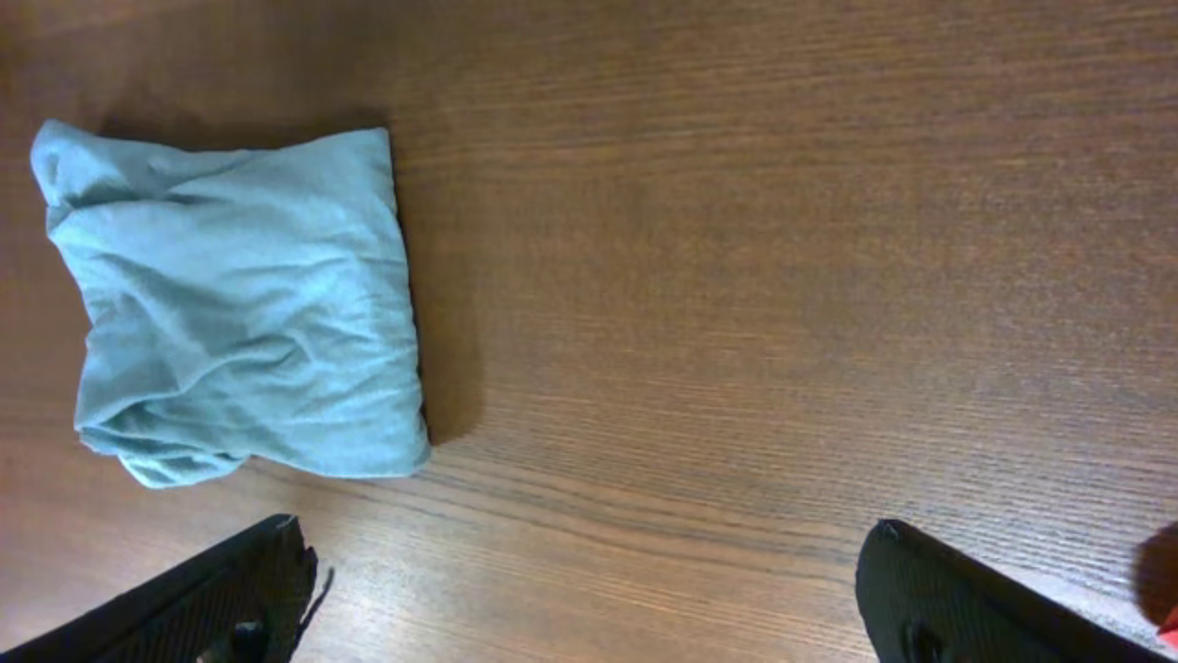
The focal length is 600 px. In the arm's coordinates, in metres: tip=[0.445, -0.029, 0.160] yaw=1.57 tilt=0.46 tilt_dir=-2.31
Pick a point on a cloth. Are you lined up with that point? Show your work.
Cloth: at (230, 249)
Spot straight below the gripper: (722, 367)
Offset right in the picture: about -0.230 m
Offset up in the picture: about 0.048 m
Picture right, in the arm's axes = (cos(yaw), sin(yaw)) = (cos(1.57), sin(1.57)) = (0.001, 1.000)
Picture up, in the arm's axes = (-sin(yaw), cos(yaw)) = (-1.000, 0.001)
Move = offset right * picture right + offset up * picture up = -0.230 * (0.001, 1.000) + 0.048 * (-1.000, 0.001) = (-0.048, -0.230) m
New position = tip + move = (0.445, -0.029) + (-0.048, -0.230) = (0.397, -0.259) m
Distance to move = sqrt((-0.048)^2 + (-0.230)^2) = 0.235 m
Lined up (within 0.02 m)? 0.235 >= 0.02, so no
